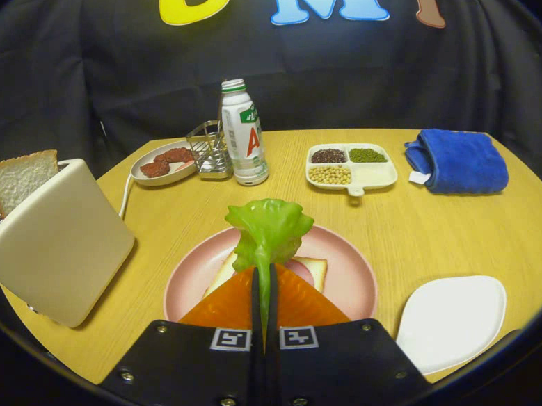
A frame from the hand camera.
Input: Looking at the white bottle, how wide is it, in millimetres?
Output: 56 mm
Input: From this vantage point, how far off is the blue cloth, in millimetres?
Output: 279 mm
